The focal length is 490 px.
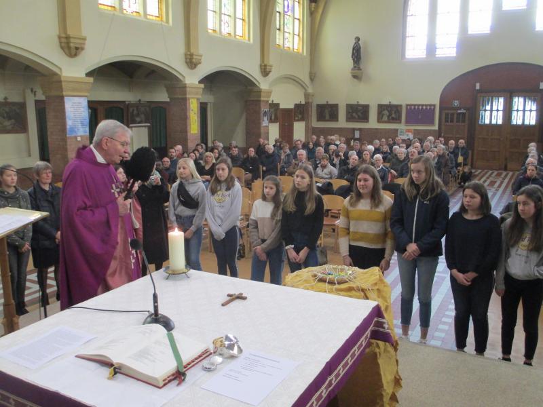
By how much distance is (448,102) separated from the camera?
18500mm

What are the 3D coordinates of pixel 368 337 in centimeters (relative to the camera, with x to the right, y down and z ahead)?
(45, 61, 223)

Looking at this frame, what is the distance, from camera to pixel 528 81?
1723 cm

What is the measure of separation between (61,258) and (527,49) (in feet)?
59.6

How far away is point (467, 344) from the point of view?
14.2ft

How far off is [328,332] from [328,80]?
62.9 ft

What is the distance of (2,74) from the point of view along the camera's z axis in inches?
416

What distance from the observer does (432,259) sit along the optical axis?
13.3 ft

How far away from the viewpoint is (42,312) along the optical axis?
491 centimetres

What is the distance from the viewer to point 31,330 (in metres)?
2.01

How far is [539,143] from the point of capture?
17.4 metres

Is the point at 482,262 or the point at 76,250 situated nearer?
the point at 76,250

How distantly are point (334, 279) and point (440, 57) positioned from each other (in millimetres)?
17528

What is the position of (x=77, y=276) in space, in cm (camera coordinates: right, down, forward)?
(-121, 46, 304)

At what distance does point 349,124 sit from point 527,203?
56.1ft

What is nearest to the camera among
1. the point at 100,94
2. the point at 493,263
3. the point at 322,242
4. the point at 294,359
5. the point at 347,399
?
the point at 294,359

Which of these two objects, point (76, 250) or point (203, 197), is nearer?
point (76, 250)

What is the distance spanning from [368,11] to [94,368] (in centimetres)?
1950

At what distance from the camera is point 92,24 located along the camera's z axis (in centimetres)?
995

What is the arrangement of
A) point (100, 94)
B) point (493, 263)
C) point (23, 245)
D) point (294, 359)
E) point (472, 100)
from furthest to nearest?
point (472, 100)
point (100, 94)
point (23, 245)
point (493, 263)
point (294, 359)

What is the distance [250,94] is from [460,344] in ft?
45.4

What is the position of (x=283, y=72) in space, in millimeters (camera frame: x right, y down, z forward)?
(435, -4788, 17844)

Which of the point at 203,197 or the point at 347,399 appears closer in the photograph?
the point at 347,399
